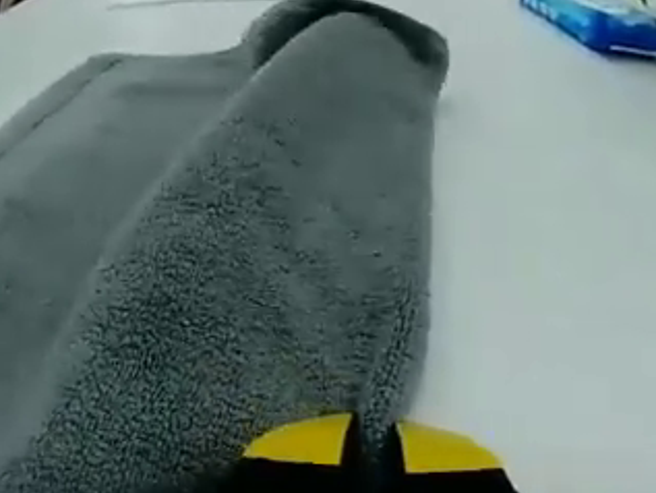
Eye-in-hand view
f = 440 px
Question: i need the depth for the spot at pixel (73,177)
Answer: 0.201 m

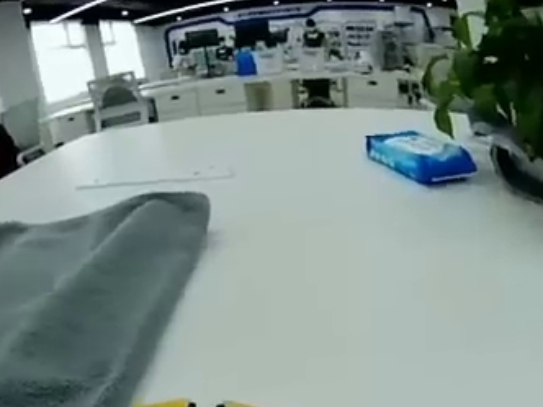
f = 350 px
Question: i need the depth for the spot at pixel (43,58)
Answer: 4.286 m

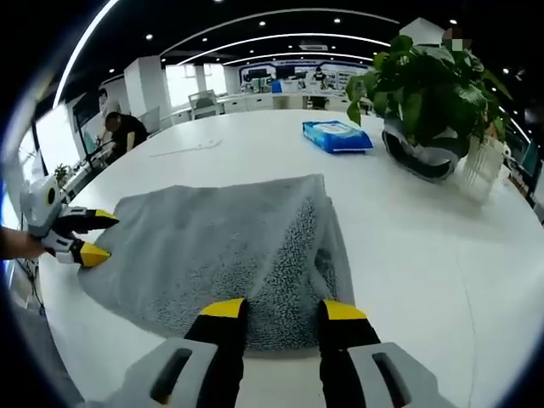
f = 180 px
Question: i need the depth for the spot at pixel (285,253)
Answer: 0.114 m

